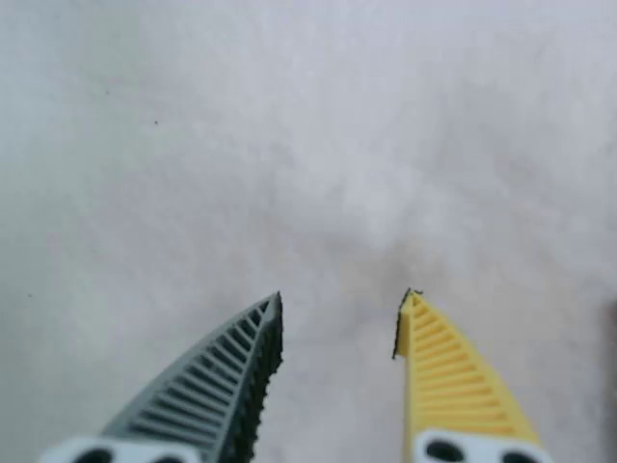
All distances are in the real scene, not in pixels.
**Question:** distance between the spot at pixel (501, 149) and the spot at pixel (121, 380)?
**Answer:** Around 14.8 centimeters

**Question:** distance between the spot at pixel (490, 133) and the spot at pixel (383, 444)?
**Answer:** Around 10.7 centimeters

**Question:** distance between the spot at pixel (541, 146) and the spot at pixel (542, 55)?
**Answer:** Around 2.9 centimeters

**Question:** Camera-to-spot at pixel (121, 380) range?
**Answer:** Around 15.1 centimeters

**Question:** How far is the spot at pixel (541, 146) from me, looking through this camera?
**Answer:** Around 13.9 centimeters

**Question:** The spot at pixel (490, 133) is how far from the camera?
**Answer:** Around 14.0 centimeters

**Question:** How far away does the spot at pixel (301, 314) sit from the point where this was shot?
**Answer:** Around 14.5 centimeters

